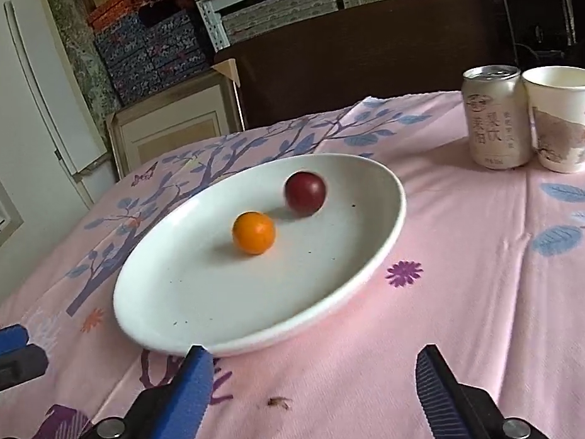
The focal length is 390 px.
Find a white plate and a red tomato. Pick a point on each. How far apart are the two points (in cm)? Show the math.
White plate: at (186, 289), depth ≈ 32.6 cm
Red tomato: at (305, 189), depth ≈ 34.5 cm
Difference in the image plane ≈ 13.6 cm
Depth difference = 34.5 - 32.6 = 1.9 cm
Total distance = sqrt(difference in the image plane^2 + depth difference^2) = sqrt(13.6^2 + 1.9^2) = 13.7 cm
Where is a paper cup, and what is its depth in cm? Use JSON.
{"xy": [563, 96], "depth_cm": 24.5}
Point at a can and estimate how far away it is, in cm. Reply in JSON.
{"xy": [494, 92], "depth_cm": 29.0}
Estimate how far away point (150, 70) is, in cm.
135.3
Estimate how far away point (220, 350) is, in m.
0.21
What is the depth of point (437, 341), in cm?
21.4
